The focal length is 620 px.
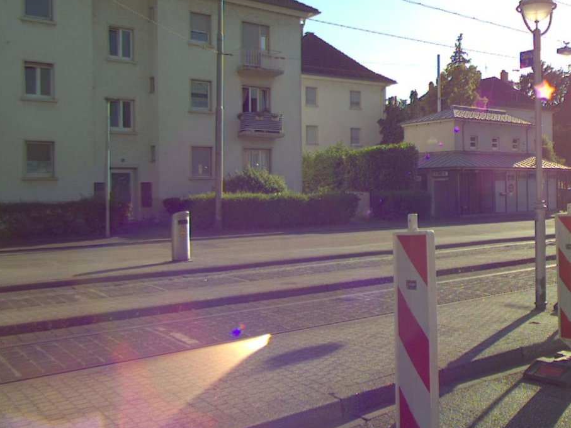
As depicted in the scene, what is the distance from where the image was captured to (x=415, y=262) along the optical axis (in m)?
12.1

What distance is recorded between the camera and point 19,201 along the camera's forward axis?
25.1m

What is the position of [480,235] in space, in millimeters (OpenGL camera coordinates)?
(6027, -664, -18749)

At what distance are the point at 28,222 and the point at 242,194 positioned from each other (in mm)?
7313

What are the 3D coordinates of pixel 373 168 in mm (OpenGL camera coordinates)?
(4517, 2208, -31922)

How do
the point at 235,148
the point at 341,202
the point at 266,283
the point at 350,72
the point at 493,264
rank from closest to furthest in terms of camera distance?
the point at 266,283 < the point at 493,264 < the point at 341,202 < the point at 235,148 < the point at 350,72

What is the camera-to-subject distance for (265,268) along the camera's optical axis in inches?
516

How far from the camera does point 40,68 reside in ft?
83.9

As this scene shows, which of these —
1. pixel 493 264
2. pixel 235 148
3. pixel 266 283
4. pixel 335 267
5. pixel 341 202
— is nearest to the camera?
pixel 266 283

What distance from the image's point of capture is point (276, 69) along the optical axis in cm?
2972

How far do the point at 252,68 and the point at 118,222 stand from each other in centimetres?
981

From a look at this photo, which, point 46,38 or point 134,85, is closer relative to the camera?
point 46,38

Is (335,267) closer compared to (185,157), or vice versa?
(335,267)

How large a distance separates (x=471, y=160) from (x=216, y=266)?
22.2 meters

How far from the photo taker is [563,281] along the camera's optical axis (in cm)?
913

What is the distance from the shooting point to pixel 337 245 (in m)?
17.0

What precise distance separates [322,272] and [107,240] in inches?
472

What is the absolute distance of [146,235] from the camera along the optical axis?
22627 millimetres

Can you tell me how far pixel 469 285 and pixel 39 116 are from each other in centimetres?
2035

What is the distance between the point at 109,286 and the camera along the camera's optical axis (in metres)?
11.5

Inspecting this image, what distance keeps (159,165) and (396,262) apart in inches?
658

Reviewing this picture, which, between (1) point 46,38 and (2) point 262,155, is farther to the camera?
(2) point 262,155

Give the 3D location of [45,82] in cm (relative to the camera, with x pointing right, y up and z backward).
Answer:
(-905, 489, -2565)
